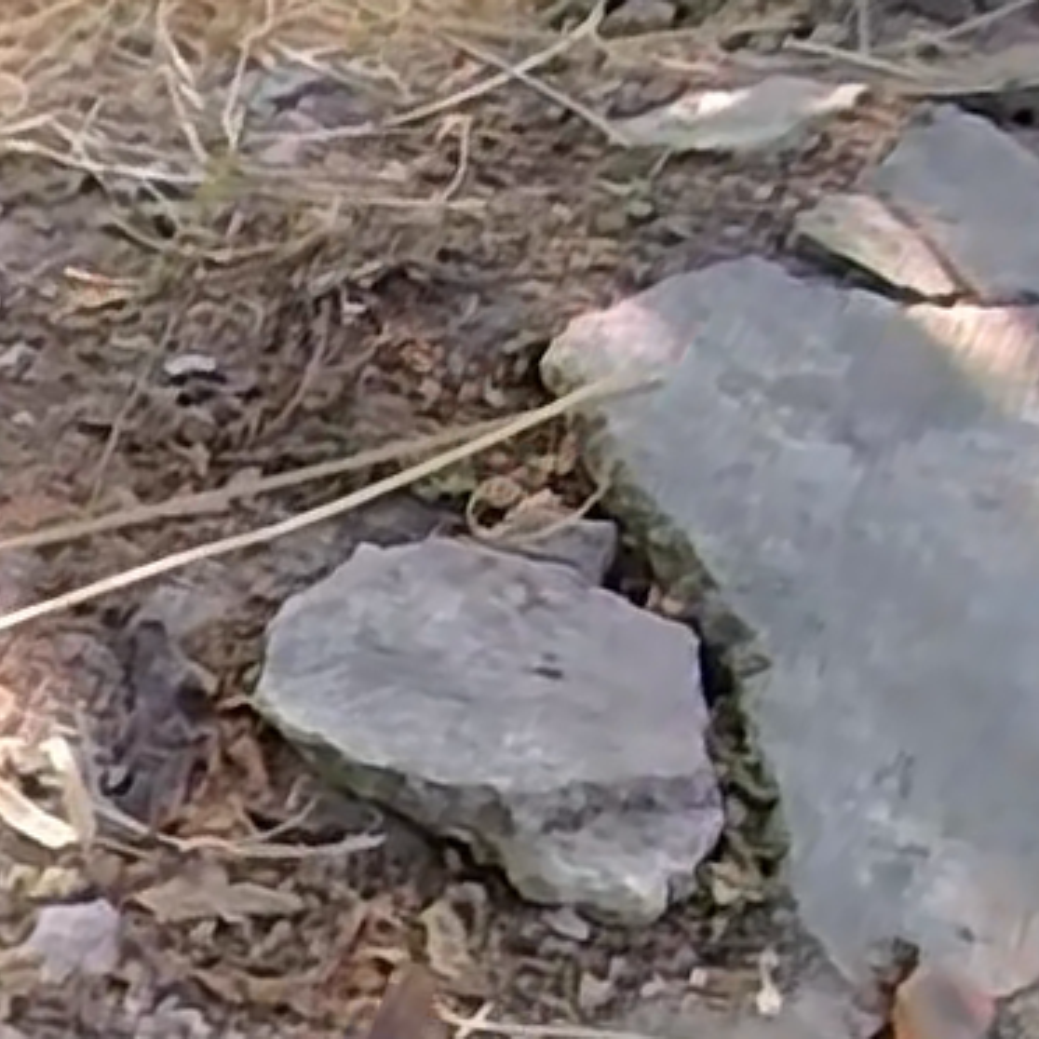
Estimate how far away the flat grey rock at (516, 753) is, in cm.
82.2
